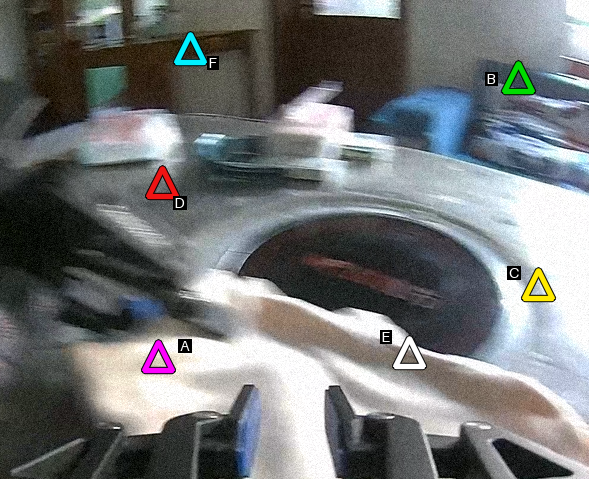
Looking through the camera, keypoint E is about 247 millimetres away.
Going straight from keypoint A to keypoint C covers 309 millimetres.
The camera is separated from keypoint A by 226 millimetres.
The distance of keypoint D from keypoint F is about 1968 millimetres.
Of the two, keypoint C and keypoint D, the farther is keypoint D.
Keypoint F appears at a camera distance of 2210 millimetres.
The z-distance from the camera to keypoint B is 1727 millimetres.
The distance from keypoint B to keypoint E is 1931 millimetres.
